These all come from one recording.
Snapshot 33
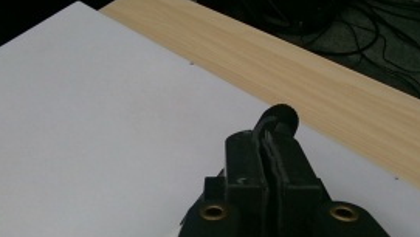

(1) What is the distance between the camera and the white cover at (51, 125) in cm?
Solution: Approximately 29.7 centimeters.
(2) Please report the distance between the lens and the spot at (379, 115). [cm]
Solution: The camera is 28.1 centimeters from the spot at (379, 115).
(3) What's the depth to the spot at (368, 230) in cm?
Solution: It's 6.3 centimeters away.
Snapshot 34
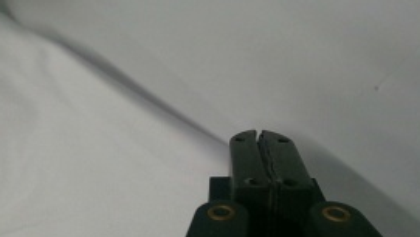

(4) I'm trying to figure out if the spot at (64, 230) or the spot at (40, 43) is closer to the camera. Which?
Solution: The spot at (64, 230).
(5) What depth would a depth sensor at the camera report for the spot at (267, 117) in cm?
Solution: It's 12.0 centimeters away.
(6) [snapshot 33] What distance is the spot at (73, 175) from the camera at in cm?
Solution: It's about 25.8 centimeters away.
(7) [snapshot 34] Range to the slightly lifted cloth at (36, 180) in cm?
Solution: The depth is 14.6 centimeters.
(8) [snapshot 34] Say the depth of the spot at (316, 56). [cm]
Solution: 12.3 centimeters.
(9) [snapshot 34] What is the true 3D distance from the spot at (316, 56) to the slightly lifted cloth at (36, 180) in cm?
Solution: roughly 12.6 centimeters
